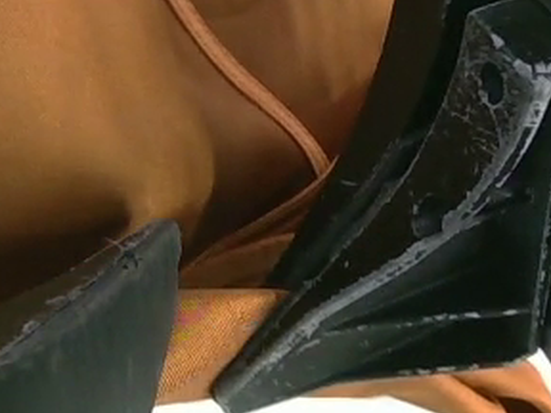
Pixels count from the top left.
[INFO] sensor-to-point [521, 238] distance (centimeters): 16.1
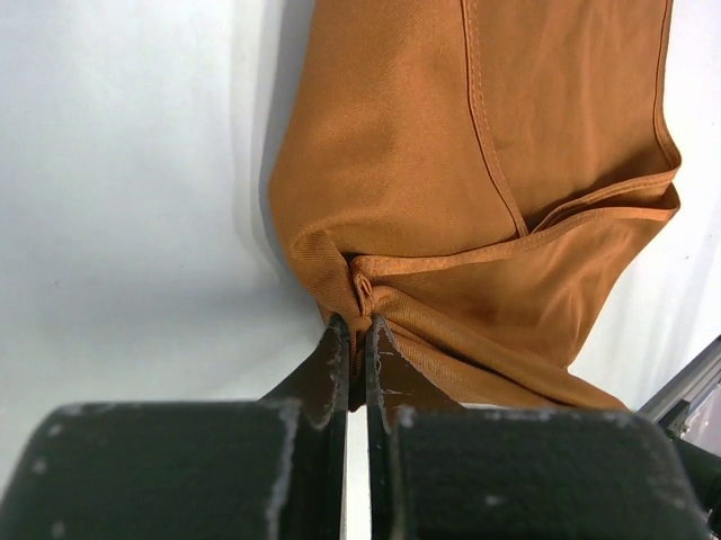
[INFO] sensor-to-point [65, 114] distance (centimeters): 9.4
